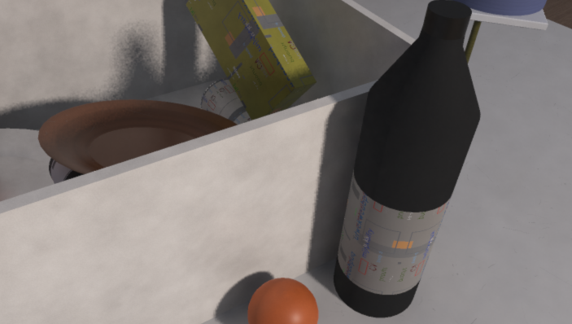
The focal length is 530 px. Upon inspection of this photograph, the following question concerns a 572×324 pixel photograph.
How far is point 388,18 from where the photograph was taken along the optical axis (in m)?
1.064

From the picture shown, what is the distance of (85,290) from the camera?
1.311 ft

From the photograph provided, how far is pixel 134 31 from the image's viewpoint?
725 mm

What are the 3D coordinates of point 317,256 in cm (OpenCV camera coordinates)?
(3.4, 10.1, 56.5)

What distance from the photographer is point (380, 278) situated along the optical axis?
491 mm

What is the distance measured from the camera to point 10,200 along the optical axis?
12.94 inches

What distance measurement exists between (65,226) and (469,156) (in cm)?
56.5

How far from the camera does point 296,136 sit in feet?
1.411

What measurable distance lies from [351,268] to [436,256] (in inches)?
5.58

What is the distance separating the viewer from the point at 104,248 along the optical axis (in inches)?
15.16

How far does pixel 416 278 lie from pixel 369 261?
5.8cm

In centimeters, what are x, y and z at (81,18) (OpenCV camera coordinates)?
(-26.1, -18.3, 67.5)

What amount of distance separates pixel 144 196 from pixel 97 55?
408mm

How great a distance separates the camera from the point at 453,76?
1.227 ft

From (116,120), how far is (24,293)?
0.266m

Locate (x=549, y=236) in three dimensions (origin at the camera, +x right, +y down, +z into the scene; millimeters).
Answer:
(318, 90, 633)

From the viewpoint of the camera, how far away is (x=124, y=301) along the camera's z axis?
43.3 cm

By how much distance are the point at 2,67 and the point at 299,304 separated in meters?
0.478
